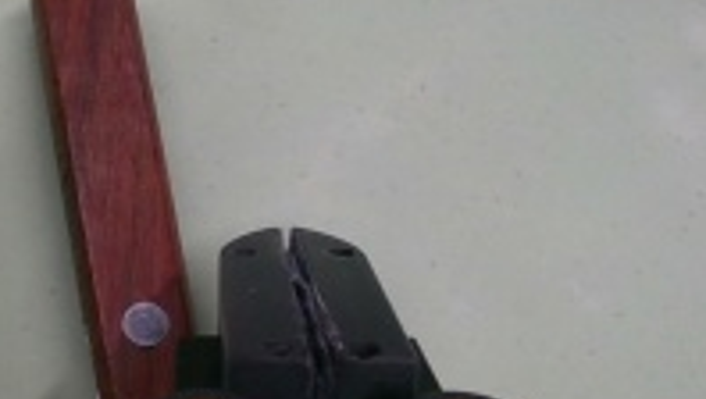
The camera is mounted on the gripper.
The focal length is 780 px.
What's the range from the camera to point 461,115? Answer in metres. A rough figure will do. 0.15 m
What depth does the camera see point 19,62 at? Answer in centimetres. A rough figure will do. 12 cm
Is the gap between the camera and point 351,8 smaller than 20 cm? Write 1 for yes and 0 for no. 1
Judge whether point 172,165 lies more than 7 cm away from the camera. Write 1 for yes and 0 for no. 1
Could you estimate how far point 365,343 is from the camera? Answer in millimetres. 78 mm
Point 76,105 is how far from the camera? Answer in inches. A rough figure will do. 4 in
